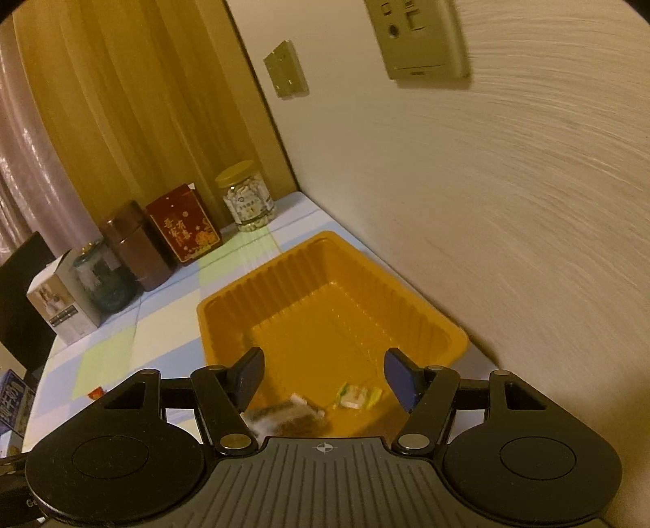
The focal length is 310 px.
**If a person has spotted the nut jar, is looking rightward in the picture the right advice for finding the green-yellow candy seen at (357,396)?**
yes

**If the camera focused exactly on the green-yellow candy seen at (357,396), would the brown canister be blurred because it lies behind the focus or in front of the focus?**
behind the focus

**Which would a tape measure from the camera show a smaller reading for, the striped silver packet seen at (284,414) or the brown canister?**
the striped silver packet

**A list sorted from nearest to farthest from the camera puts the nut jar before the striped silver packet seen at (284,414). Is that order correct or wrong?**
wrong

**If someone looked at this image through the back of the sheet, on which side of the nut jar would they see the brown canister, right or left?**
right

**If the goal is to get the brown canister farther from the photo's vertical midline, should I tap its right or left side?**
right

